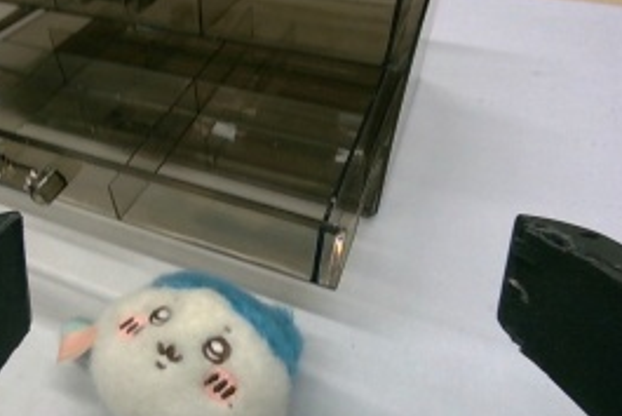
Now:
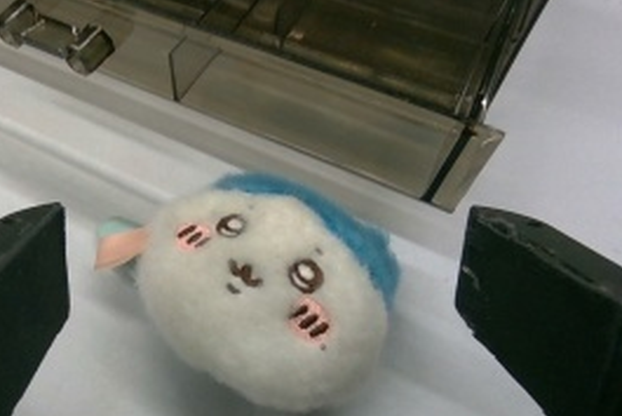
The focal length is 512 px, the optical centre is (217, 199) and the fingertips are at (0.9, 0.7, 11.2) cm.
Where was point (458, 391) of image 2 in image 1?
out of view
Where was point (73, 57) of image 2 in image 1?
[35, 193]
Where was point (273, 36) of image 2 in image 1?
[206, 154]
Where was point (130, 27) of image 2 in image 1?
[79, 165]
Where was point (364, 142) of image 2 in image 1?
[265, 240]
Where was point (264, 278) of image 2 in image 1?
[184, 354]
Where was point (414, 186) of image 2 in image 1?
[304, 272]
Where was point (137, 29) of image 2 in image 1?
[85, 166]
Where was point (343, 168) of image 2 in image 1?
[252, 261]
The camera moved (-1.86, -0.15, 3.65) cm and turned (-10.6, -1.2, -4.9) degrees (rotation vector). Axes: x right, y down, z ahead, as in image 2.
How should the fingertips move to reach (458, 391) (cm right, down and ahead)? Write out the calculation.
Match in image 1: out of view, so can't triangulate
Depth by eye: about 13.1 cm
Right of the camera = (x - centre x) * depth / focal length = (458 - 217) * 13.1 / 512 = 6.2 cm
Down from the camera = (y - centre y) * depth / focal length = (391 - 199) * 13.1 / 512 = 4.9 cm
Offset = (right, down, depth) - fingertips = (6.2, 4.9, 13.1) - (0.9, 0.7, 11.2) = (5.3, 4.2, 1.9) cm
Between the fingers? no
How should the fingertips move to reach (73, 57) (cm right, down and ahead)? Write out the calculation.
Match in image 1: (35, 193)
Lens distortion: small
Corrected for the turn = (35, 193) rotated by (10.6, 1.2, 4.9) degrees = (48, 82)
Parallax in x = 48 - 73 = -25 px
Pixels from centre = 48 - 217 = -169 px
Depth = (focal length * move right - pixels from centre * move ahead) / parallax = (512 * (-1.86) - (-169) * 3.65) / (-25) = (-952.32 - (-616.85)) / (-25) = -335.47 / (-25) = 13.4 cm
Right of the camera = (x - centre x) * depth / focal length = (73 - 217) * 13.4 / 512 = -3.8 cm
Down from the camera = (y - centre y) * depth / focal length = (57 - 199) * 13.4 / 512 = -3.7 cm
Offset = (right, down, depth) - fingertips = (-3.8, -3.7, 13.4) - (0.9, 0.7, 11.2) = (-4.7, -4.4, 2.2) cm
Between the fingers? no
